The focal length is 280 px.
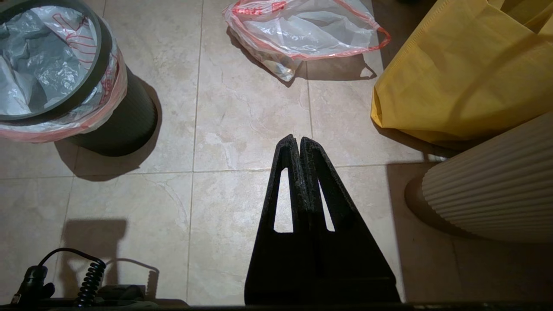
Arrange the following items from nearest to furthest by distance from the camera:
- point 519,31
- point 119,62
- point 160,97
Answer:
point 519,31 < point 119,62 < point 160,97

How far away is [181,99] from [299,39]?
349mm

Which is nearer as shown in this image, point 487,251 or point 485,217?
point 485,217

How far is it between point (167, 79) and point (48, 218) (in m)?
0.450

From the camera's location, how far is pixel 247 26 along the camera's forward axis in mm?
692

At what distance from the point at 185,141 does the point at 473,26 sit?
0.632 meters

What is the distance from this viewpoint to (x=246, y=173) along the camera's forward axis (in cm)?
68.5

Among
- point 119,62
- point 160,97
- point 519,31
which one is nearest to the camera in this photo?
point 519,31

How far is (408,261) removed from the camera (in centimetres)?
59.0

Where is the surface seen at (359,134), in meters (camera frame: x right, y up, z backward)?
(0.214, 0.057, -0.715)

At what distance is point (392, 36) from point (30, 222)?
41.81 inches

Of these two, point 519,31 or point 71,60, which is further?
point 71,60

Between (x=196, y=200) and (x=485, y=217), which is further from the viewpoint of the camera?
(x=196, y=200)

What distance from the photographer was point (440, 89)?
51.5 centimetres

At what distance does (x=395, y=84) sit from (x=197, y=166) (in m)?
0.504

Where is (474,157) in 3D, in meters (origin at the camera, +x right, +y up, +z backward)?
(0.312, -0.002, -0.430)

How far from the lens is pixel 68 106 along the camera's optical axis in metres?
0.448

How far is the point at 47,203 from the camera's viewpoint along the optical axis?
0.667m

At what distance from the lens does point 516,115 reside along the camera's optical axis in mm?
452

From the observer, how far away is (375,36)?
24.72 inches

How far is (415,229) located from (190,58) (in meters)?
0.729

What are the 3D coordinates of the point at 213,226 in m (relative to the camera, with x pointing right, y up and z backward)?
(-0.149, -0.164, -0.646)

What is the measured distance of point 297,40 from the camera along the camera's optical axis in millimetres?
696
